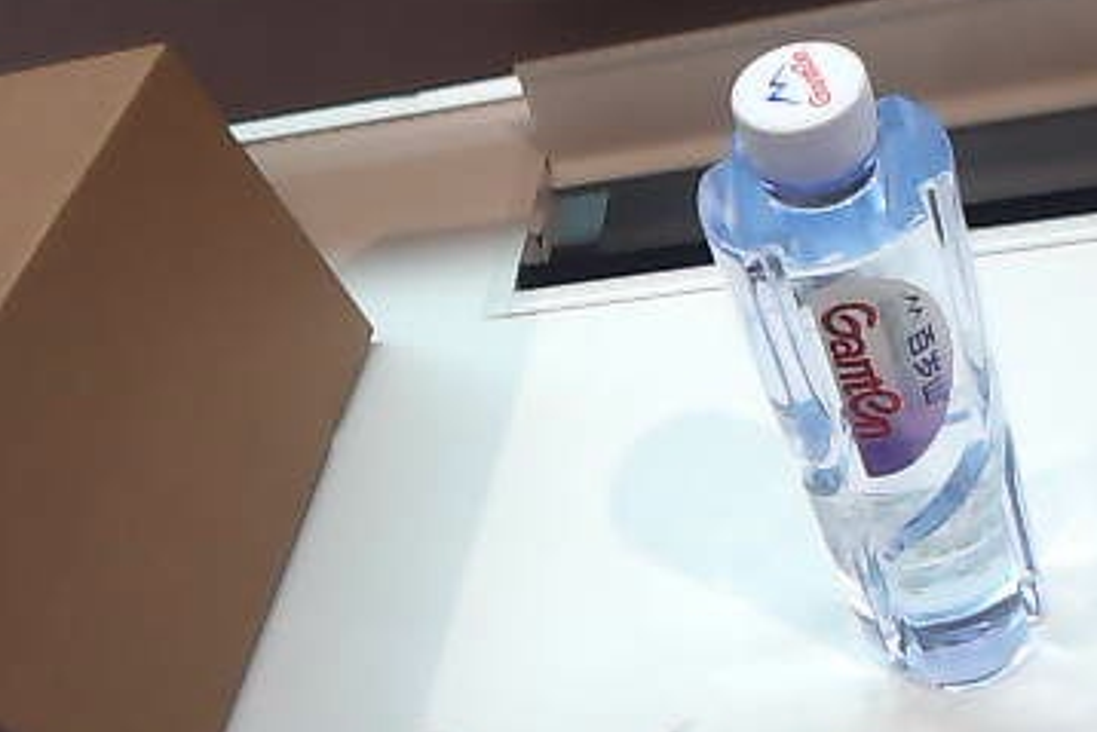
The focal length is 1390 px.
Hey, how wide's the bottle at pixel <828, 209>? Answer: 57 millimeters or so.
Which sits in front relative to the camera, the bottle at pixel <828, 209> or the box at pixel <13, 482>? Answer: The bottle is the nearer one.
